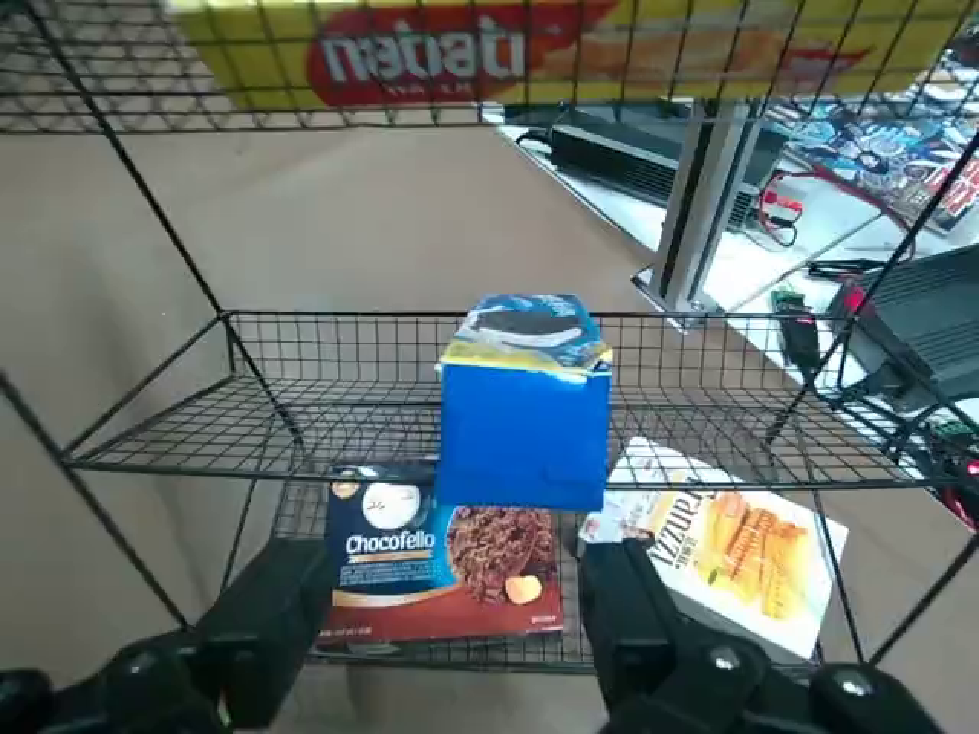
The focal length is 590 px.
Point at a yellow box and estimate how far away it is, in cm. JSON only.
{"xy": [280, 54], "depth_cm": 15.1}
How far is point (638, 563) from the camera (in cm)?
12.7
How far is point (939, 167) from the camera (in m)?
0.677
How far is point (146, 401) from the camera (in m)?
0.543
